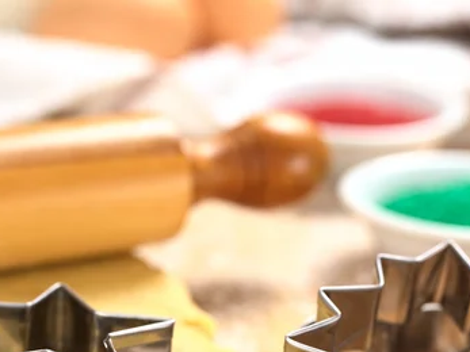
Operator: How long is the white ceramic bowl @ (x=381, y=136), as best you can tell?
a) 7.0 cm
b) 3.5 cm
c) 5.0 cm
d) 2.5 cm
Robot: a)
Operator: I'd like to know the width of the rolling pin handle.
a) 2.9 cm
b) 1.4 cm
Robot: a)
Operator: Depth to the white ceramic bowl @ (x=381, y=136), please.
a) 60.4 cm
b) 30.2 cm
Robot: a)
